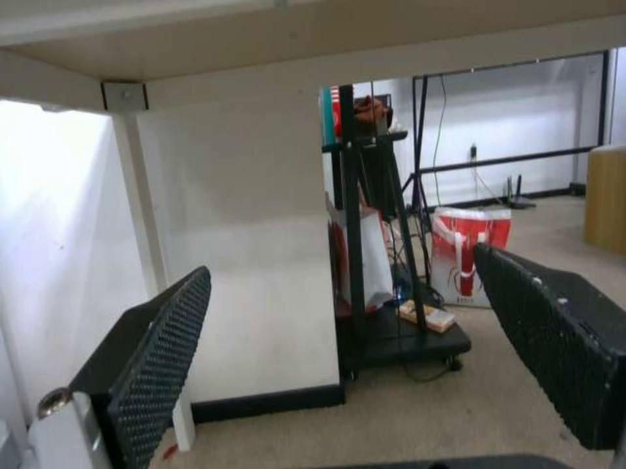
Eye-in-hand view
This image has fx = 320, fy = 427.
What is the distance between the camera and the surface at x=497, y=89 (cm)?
about 283.6 centimeters
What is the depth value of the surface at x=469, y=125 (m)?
about 2.887 meters
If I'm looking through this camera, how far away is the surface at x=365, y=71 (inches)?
about 26.2 inches
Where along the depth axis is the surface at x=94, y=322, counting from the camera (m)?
about 0.881 meters
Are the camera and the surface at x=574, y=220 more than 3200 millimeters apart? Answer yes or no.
no
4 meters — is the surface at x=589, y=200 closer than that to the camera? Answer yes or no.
yes
